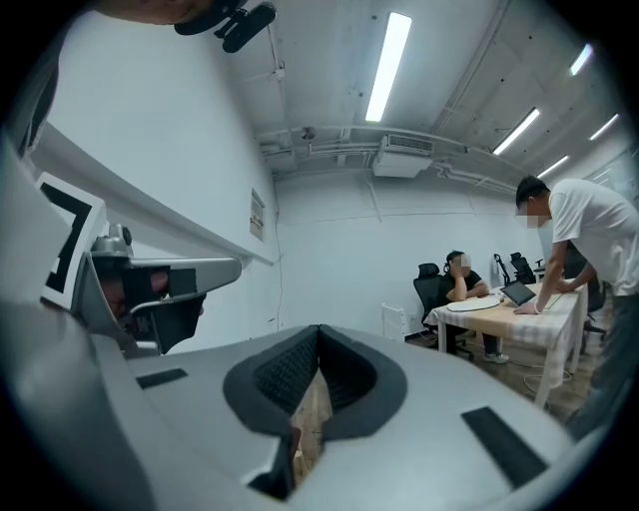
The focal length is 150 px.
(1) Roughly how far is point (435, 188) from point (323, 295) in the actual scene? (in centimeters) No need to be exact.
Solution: 298 centimeters
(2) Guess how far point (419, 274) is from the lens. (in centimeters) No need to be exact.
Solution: 171 centimeters
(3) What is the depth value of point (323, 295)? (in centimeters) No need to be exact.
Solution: 211 centimeters
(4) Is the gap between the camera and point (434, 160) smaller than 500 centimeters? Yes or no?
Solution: yes
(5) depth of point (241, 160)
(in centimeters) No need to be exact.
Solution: 120 centimeters
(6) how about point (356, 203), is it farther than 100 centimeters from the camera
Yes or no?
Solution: yes
